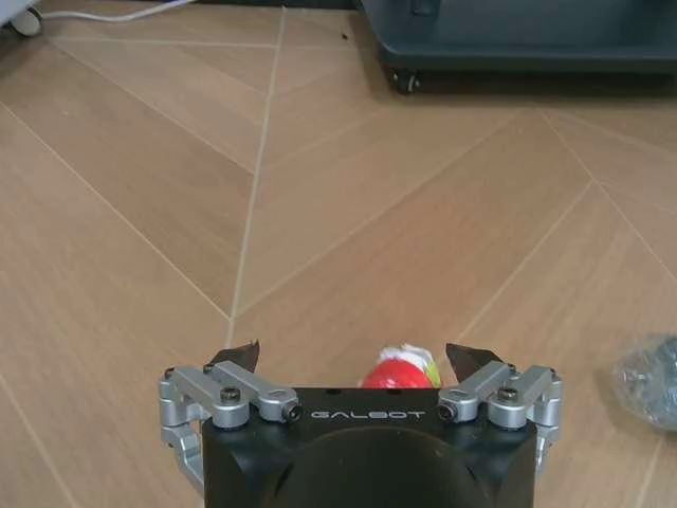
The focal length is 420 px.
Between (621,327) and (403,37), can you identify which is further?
(403,37)

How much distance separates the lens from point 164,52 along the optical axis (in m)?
0.693

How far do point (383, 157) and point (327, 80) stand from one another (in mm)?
221

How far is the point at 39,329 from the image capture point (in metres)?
0.314

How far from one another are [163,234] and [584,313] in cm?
38.5

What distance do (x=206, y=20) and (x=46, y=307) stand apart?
700 millimetres

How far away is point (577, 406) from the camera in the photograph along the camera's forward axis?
291 mm

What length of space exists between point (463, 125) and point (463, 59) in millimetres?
83

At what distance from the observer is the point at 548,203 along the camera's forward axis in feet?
1.486

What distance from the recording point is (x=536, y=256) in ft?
1.295

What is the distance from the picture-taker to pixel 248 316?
33.3 cm

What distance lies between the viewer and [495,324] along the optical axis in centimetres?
33.8

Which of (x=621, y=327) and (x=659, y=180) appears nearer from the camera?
(x=621, y=327)

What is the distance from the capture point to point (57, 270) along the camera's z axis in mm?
357

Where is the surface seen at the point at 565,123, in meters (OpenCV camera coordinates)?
(0.328, -0.190, 0.583)

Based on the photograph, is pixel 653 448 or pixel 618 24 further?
pixel 618 24

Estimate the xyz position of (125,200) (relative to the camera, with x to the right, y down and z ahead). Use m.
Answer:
(-0.215, -0.058, 0.425)

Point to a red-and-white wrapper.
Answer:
(399, 370)
